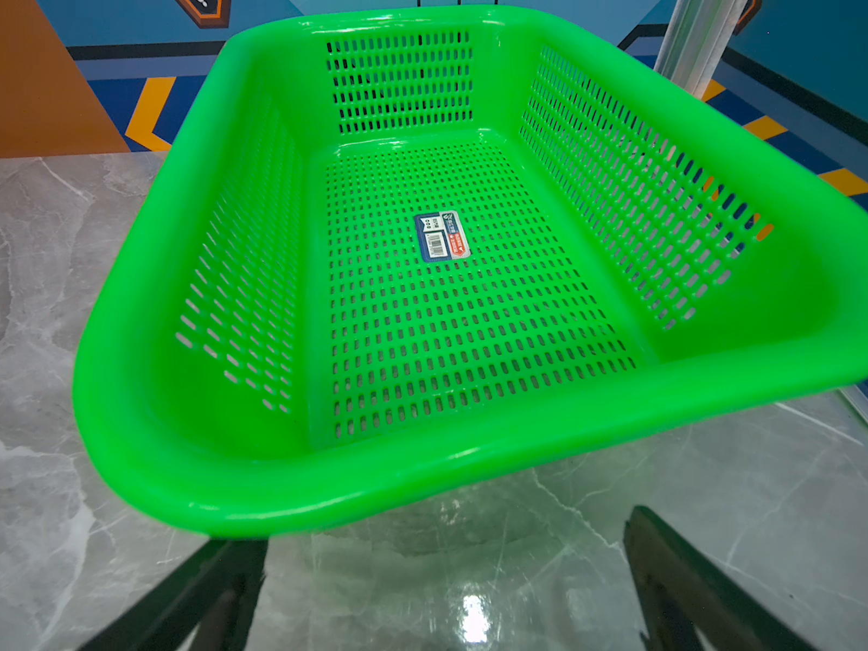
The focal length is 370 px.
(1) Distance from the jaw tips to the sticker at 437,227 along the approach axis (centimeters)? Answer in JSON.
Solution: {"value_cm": 22.2}
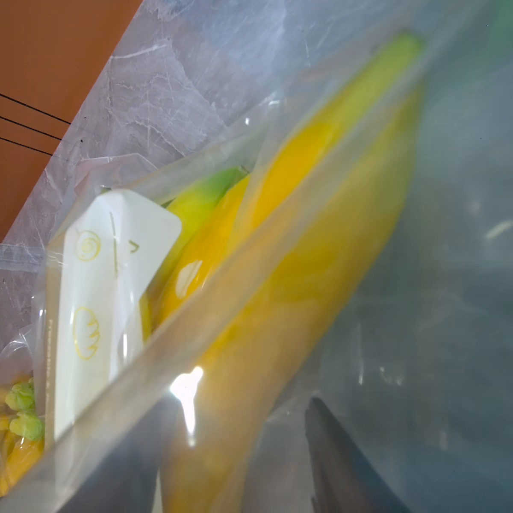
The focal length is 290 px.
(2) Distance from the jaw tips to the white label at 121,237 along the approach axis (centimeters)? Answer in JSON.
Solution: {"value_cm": 4.3}
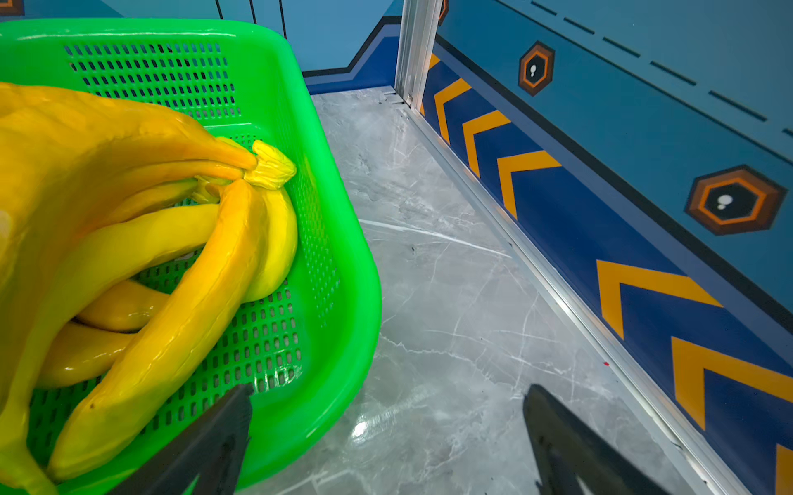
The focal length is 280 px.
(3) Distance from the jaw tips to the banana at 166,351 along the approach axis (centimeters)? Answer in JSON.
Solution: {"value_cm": 4.5}
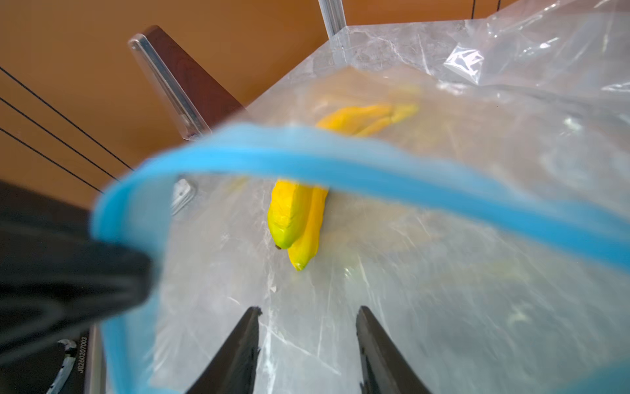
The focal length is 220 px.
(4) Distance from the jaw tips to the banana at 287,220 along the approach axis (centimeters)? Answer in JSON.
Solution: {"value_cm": 9.1}
